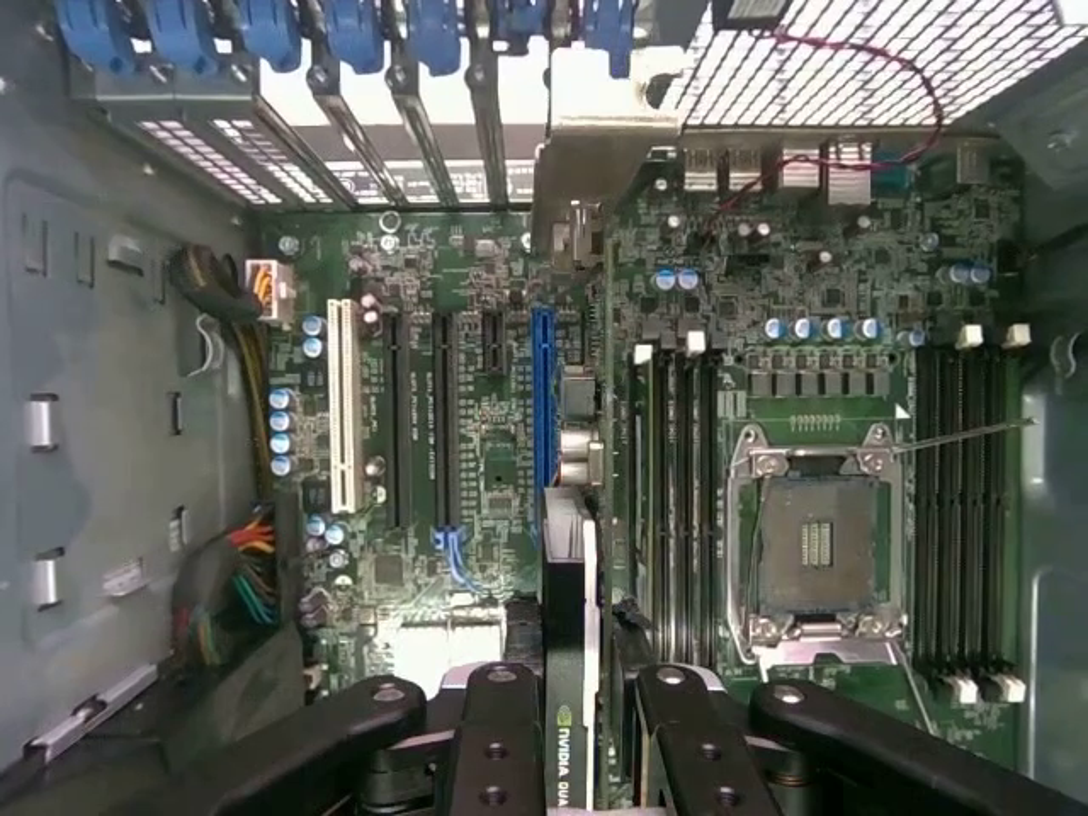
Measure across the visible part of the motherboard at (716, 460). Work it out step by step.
Real span ≈ 31.4 cm
Edge pixels: (274, 460), (1015, 460)
Span in the image = 1015 - 274 = 741 px
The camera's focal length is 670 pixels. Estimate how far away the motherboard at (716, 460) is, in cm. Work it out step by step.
Distance from the camera = focal length * real span / span in the image = 670 * 31.4 / 741 = 28.4 cm
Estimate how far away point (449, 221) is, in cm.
27.9
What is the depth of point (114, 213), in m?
0.19
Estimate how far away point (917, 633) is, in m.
0.28
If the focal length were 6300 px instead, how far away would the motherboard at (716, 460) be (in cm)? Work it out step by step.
Distance from the camera = focal length * real span / span in the image = 6300 * 31.4 / 741 = 267.0 cm
